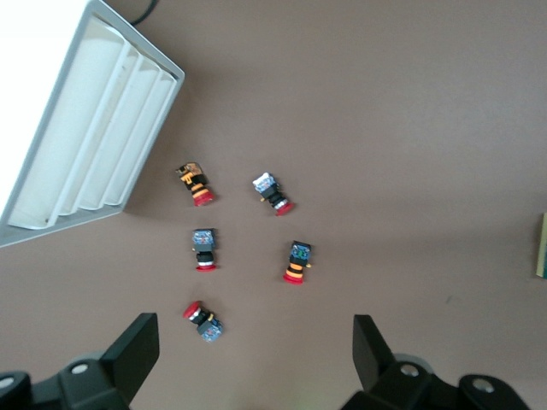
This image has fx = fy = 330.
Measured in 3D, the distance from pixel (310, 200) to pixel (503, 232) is 365 mm.
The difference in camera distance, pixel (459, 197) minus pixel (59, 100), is 264 mm.
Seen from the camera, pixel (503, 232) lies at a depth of 612 mm.
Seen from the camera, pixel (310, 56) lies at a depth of 580 mm.
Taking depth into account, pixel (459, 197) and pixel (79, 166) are 618 mm apart.
